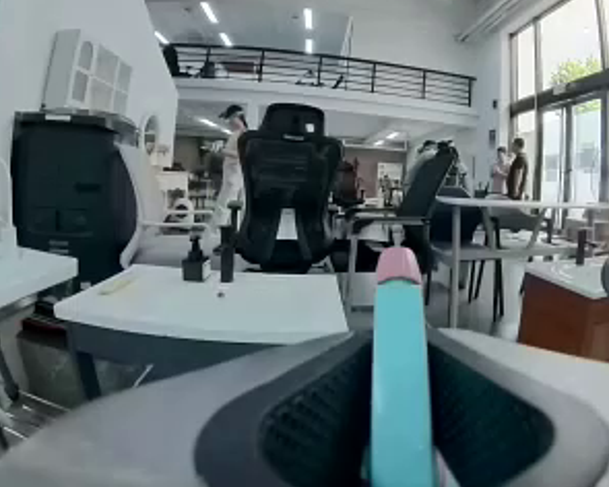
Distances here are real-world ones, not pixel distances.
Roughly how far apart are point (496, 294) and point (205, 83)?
6.020 m

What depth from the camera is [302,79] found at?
5878 mm

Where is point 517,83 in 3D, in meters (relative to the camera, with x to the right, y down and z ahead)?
(4.096, -3.034, 4.579)

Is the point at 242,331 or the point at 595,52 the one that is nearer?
the point at 242,331

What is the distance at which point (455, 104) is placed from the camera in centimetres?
552.7

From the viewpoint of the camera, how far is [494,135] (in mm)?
5016

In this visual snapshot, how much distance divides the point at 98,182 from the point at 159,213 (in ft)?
1.132

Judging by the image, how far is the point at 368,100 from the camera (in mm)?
5504

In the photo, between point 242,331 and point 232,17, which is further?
point 232,17

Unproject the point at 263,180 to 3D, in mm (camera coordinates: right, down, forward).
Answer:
(-208, -301, 1530)

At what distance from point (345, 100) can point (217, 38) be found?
325.6 centimetres

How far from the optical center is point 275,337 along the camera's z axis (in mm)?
712

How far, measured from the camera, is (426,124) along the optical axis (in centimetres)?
579.6

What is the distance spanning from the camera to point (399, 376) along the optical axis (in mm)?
84

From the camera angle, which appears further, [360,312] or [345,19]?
[345,19]

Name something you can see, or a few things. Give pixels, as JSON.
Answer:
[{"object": "bottle", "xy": [399, 432]}]

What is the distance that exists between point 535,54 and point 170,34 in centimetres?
770.4

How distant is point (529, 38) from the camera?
3971 millimetres
